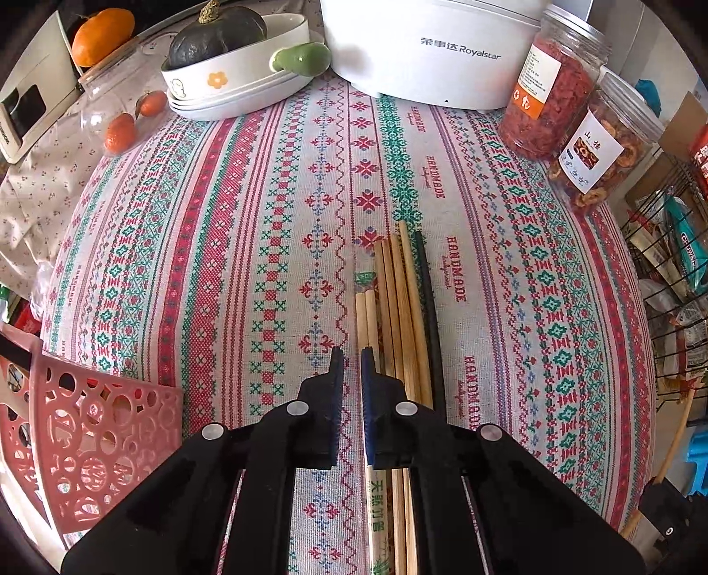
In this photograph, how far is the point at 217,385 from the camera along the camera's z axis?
0.417ft

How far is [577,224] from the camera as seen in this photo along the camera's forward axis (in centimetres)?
16.3

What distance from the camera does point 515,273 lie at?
14.8cm

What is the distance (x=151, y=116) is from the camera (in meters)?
0.216

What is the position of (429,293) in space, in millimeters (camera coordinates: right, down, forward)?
(40, 3, 142)

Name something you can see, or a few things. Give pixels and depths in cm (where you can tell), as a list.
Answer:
- squash (220, 37)
- white Royalstar cooker (425, 44)
- pink perforated basket (93, 434)
- patterned tablecloth (248, 230): 15.9 cm

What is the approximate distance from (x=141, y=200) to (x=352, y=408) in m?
0.234

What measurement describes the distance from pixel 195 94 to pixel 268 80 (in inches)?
2.60

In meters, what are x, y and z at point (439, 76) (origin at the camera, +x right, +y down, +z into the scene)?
(0.068, -0.169, 0.160)

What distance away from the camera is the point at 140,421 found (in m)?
0.085

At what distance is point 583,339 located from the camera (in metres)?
0.130

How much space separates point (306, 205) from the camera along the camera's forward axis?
0.543 ft

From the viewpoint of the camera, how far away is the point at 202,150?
0.189 meters

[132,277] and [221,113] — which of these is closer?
[132,277]

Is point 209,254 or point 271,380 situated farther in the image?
point 209,254

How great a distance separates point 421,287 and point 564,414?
0.400 ft

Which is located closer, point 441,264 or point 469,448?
point 469,448

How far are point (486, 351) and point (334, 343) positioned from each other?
0.081 meters
